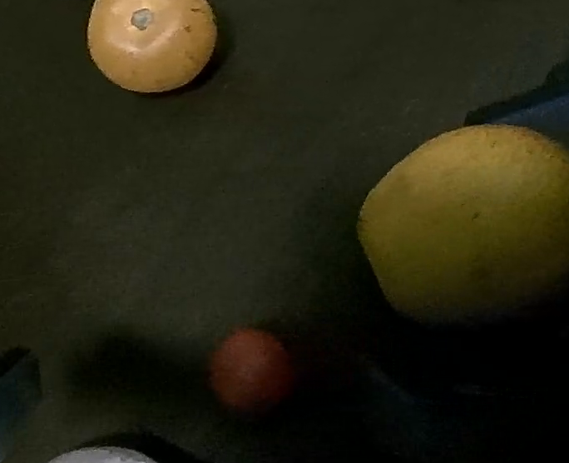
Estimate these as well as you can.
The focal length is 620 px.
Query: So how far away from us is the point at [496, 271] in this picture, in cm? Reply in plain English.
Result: Approximately 13.7 cm.
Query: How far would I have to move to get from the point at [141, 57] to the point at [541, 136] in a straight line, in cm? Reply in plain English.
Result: Best guess: 13.7 cm.
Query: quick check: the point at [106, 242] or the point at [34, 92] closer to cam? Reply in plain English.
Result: The point at [106, 242] is nearer the lens.
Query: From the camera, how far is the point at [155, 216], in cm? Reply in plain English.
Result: I'd estimate 21.4 cm.
